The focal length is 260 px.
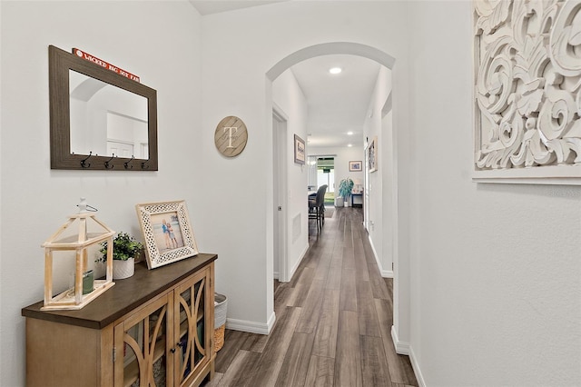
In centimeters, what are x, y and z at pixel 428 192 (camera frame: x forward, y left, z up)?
(149, -78, 1)

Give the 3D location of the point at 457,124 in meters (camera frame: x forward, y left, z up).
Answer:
(1.08, -0.68, 0.28)

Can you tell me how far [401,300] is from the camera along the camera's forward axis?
200 centimetres

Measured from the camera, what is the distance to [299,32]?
2139mm

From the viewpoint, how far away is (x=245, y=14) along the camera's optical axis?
7.38ft

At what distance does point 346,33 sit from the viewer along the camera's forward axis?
2049 mm

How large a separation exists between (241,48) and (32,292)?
212cm

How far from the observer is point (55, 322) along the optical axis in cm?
101

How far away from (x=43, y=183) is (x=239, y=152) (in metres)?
1.30

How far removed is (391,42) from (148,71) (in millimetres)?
1747

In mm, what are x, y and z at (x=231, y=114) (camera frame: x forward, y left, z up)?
(2283, 513, 685)

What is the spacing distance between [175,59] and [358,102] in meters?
4.02

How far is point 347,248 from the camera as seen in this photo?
5.09m

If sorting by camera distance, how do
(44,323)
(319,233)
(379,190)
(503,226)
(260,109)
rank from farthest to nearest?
(319,233)
(379,190)
(260,109)
(44,323)
(503,226)

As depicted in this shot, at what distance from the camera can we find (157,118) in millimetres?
1849

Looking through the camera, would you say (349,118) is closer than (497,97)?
No

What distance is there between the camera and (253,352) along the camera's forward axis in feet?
6.59

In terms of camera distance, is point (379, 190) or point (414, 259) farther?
point (379, 190)

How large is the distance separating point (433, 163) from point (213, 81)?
74.3 inches

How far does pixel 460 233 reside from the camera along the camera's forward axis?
1.05m

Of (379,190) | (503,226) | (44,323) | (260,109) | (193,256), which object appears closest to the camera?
(503,226)

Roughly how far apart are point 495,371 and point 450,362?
0.42 meters

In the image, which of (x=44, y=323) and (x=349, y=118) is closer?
(x=44, y=323)
